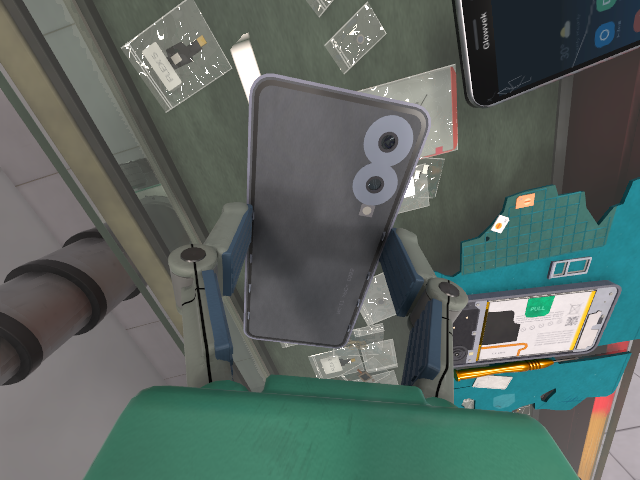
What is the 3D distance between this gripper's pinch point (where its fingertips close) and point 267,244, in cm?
3.1

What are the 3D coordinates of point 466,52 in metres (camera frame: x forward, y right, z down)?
(0.139, 0.081, -0.104)

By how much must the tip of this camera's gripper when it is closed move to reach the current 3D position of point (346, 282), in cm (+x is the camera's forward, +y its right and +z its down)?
(2.6, 1.6, 2.4)

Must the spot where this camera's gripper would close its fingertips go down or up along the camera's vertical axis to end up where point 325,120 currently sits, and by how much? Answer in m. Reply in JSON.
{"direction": "up", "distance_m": 0.051}

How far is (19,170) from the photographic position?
1024mm

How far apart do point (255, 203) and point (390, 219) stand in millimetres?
69

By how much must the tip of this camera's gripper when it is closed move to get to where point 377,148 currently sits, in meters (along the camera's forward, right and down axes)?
(-0.017, 0.025, -0.042)

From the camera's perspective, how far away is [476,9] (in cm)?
13.1

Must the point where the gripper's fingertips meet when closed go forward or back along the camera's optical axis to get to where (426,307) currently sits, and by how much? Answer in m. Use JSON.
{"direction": "back", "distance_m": 0.036}

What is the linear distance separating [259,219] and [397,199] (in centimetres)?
7.0

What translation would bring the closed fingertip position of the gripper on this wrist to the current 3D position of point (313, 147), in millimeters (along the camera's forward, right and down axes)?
(-17, -3, -42)

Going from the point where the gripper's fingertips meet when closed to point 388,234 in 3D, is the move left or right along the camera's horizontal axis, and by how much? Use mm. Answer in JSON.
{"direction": "right", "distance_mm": 36}

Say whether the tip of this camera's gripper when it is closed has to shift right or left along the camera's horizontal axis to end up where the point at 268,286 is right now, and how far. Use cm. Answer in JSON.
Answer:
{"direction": "left", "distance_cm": 3.2}

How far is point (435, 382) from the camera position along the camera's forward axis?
0.069 meters

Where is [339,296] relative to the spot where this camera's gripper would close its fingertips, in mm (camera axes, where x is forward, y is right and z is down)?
(32, 12, 34)

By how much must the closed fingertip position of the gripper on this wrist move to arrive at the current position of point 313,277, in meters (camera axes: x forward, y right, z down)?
(0.024, -0.004, 0.021)

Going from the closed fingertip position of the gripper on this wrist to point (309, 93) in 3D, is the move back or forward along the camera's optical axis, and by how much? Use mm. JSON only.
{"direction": "back", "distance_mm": 28}

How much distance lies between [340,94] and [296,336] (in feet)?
0.503

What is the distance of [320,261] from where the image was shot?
14.4 centimetres

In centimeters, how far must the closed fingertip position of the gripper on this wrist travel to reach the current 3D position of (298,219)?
1.7
